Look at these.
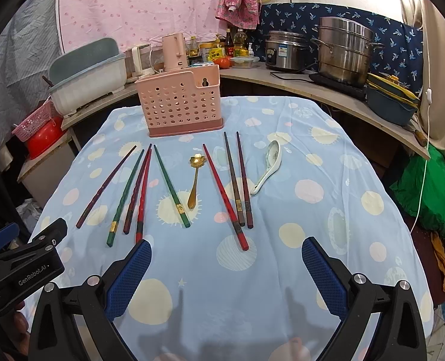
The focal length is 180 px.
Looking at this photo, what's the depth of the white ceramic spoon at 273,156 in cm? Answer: 31.9
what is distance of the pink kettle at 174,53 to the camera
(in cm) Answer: 88.6
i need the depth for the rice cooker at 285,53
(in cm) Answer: 81.0
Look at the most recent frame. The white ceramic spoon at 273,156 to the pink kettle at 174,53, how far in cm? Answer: 98.8
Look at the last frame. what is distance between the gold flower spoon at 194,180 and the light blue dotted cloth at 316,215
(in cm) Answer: 19.3
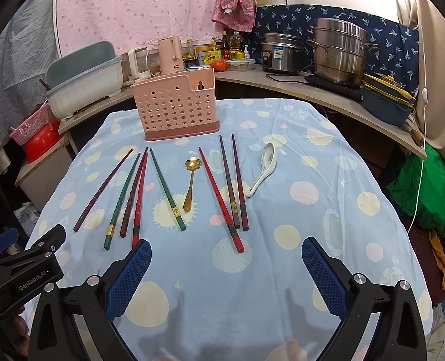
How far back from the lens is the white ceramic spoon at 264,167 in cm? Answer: 31.3
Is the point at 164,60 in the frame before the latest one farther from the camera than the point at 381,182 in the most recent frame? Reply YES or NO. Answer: YES
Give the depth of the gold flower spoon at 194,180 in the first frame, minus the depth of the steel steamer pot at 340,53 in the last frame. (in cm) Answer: -22.2
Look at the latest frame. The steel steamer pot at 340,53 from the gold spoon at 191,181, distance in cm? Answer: 79.7
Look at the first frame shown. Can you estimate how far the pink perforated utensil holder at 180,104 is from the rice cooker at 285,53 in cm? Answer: 82.1
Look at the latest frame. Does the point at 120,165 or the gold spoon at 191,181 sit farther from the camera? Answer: point at 120,165
